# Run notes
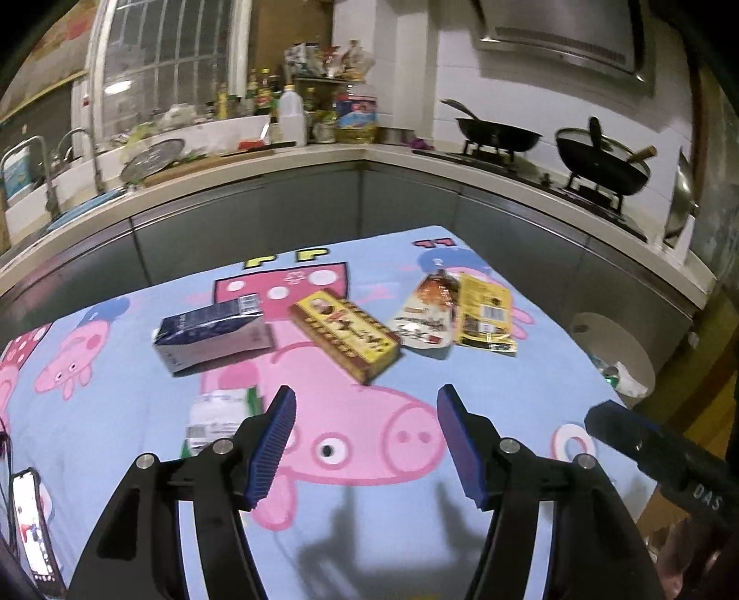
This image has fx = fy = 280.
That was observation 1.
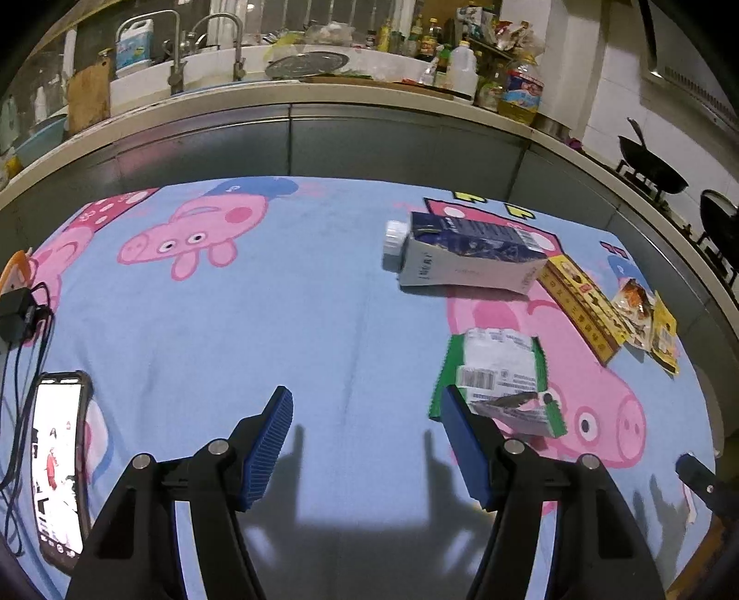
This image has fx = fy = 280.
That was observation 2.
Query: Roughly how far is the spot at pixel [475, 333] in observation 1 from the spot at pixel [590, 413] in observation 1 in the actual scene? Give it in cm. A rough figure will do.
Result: 21 cm
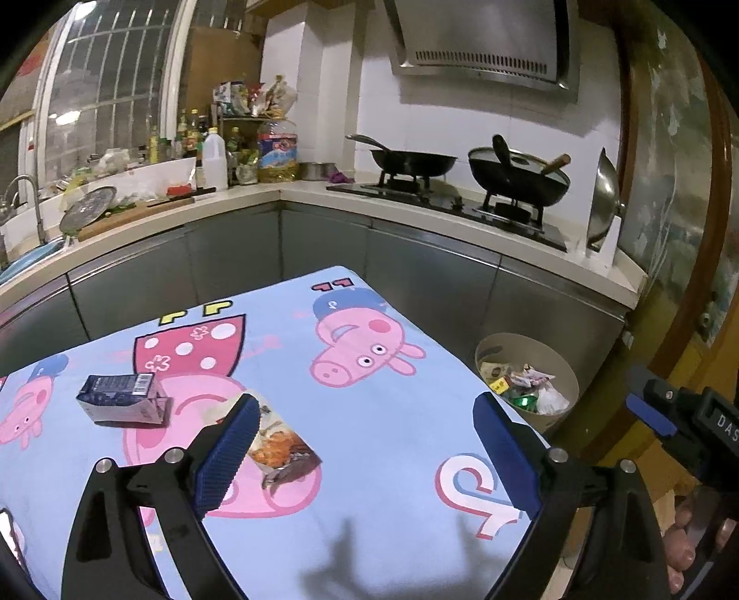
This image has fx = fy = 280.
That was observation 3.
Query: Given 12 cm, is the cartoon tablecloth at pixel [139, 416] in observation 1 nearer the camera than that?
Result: Nope
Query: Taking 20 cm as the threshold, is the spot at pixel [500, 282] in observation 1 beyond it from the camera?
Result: Yep
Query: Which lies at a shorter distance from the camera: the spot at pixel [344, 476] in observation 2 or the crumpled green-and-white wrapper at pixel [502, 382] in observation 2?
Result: The spot at pixel [344, 476] in observation 2
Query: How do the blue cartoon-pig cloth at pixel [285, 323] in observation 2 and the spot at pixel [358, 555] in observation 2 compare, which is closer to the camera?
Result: The spot at pixel [358, 555] in observation 2
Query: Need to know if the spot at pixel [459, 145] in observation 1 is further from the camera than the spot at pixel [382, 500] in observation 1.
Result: Yep
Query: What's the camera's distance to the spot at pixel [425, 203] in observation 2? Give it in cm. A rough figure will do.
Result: 34 cm
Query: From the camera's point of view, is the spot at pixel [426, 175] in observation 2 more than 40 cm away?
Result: Yep
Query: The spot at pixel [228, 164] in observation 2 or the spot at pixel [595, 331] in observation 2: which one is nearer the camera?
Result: The spot at pixel [595, 331] in observation 2
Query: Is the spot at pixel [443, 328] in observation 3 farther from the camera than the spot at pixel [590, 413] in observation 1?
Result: Yep
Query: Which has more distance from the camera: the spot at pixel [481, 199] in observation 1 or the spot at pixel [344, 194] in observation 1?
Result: The spot at pixel [344, 194] in observation 1
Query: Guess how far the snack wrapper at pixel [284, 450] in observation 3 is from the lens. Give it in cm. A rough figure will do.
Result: 24 cm
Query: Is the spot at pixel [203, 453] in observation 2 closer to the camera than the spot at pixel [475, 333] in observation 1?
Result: Yep
